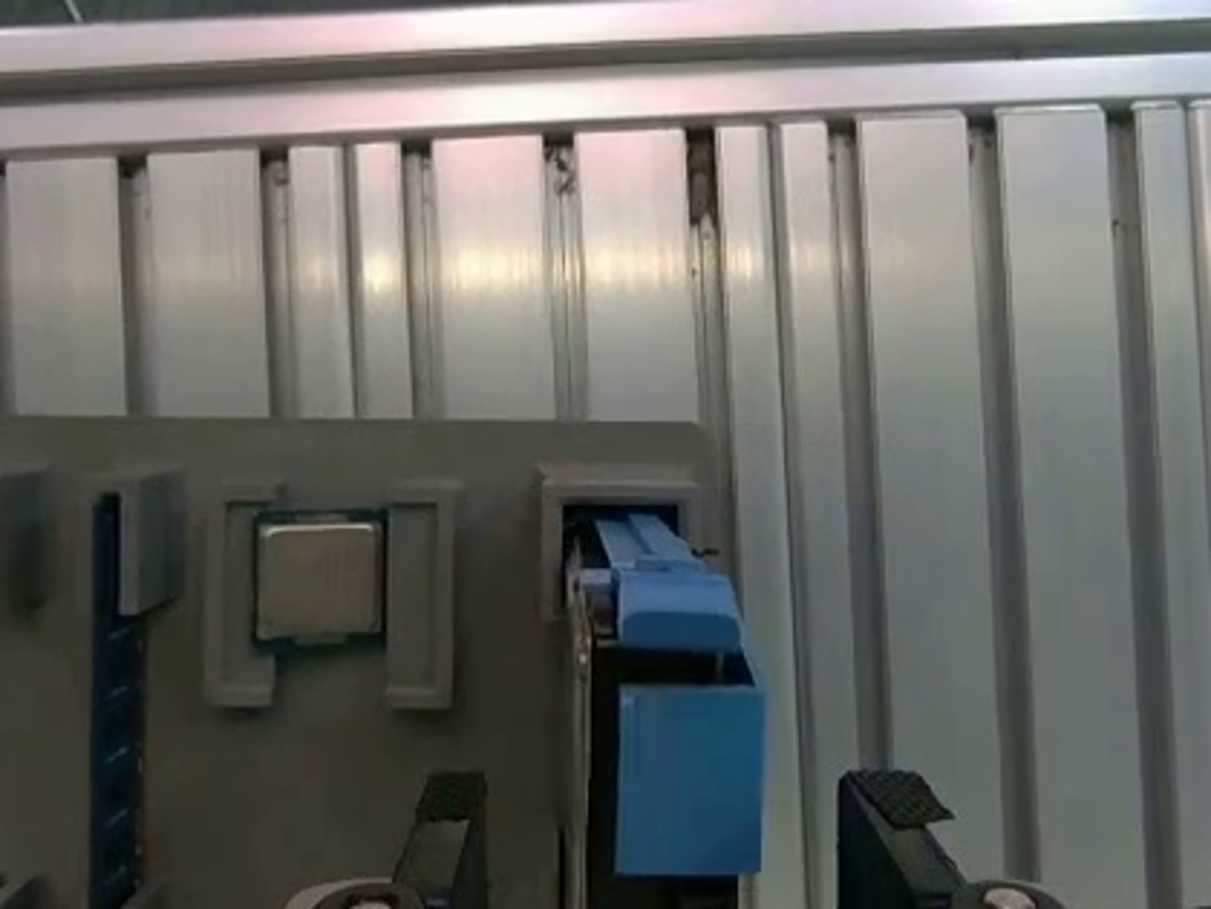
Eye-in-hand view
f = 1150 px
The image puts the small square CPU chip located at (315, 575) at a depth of 298 mm.
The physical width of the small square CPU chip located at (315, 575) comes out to 33 mm.
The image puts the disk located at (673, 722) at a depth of 159 mm.
